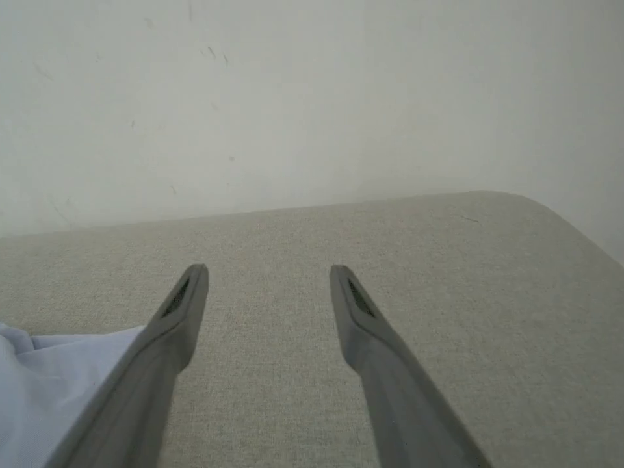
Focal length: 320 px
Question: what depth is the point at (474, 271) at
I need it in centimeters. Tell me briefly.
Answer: The range from the camera to the point at (474, 271) is 33.5 cm.

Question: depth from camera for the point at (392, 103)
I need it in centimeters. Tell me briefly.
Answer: The z-distance from the camera to the point at (392, 103) is 51.8 cm.

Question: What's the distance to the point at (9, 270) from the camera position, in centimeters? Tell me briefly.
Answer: The depth of the point at (9, 270) is 37.7 cm.

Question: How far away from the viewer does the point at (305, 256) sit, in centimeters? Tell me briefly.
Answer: The point at (305, 256) lies at roughly 36.5 cm from the camera.

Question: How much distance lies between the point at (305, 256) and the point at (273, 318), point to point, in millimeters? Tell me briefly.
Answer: The straight-line distance between the point at (305, 256) and the point at (273, 318) is 97 mm.

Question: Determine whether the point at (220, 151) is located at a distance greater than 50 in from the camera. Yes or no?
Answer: no

